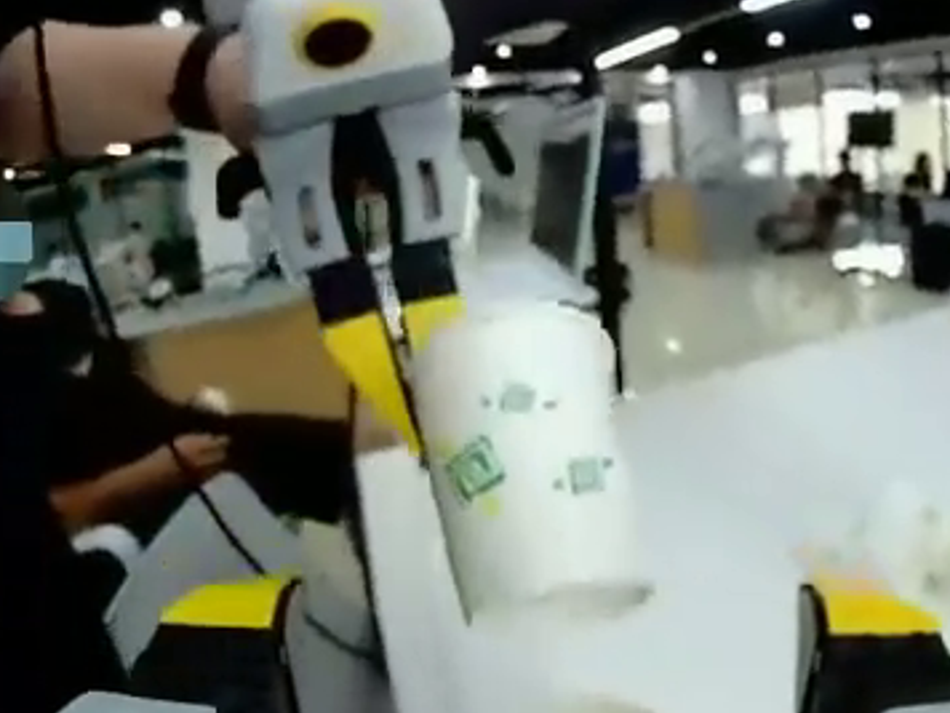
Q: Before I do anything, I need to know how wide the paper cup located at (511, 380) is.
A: Approx. 0.051 metres.
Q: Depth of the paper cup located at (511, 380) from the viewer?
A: Approx. 0.152 metres.
